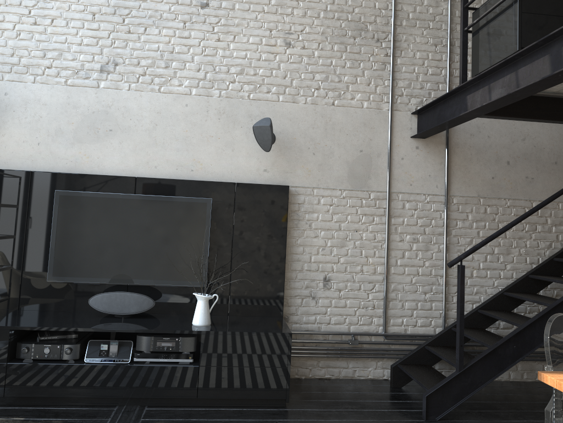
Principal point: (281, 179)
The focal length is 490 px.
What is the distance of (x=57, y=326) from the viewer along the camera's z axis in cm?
356

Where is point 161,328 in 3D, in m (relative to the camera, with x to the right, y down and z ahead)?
(-0.90, 1.11, 3.65)

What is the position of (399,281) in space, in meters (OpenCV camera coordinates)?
(1.10, 0.95, 4.56)

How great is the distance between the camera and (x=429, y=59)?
4.78 metres

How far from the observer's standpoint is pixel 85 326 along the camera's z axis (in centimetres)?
358

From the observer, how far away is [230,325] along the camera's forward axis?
388 cm

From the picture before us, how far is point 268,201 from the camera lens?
438 centimetres

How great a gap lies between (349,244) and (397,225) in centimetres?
49

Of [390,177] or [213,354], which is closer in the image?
[213,354]

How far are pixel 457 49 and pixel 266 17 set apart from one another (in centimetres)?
190

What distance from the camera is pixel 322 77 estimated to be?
182 inches

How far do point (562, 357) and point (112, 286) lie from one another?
11.0 feet

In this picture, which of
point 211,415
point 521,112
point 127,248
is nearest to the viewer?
point 211,415

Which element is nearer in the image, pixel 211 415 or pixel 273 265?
pixel 211 415

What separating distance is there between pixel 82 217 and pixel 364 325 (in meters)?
2.69

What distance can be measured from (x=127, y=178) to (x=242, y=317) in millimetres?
1575

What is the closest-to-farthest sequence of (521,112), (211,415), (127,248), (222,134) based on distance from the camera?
(211,415)
(521,112)
(127,248)
(222,134)

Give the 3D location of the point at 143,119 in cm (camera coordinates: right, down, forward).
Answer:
(-125, -55, 440)

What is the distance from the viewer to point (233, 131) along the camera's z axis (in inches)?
177

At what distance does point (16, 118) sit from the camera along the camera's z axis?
4280mm

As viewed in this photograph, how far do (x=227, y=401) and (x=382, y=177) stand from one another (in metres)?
2.37

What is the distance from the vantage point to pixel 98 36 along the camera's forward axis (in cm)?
442
